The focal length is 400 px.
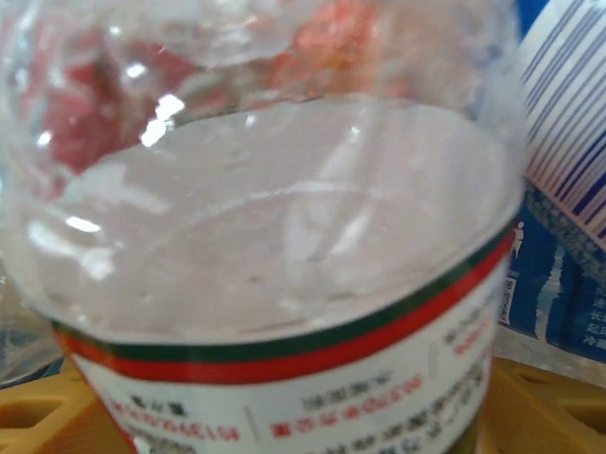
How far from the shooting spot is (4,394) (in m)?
0.073

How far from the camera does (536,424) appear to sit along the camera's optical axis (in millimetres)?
69

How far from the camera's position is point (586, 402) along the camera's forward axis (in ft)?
0.228

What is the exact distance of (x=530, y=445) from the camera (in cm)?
7.2

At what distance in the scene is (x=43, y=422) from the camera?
64 millimetres

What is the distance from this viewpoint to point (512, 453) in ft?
0.255

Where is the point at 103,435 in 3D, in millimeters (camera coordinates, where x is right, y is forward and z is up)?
(-38, 76, -40)

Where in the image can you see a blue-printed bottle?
[588,182]

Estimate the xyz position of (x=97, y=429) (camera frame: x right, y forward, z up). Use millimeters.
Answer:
(-38, 75, -38)

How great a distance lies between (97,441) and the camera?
2.94 inches

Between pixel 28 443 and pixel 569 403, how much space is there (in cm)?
8.7

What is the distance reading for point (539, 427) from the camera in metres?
0.068

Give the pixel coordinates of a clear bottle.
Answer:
(281, 284)
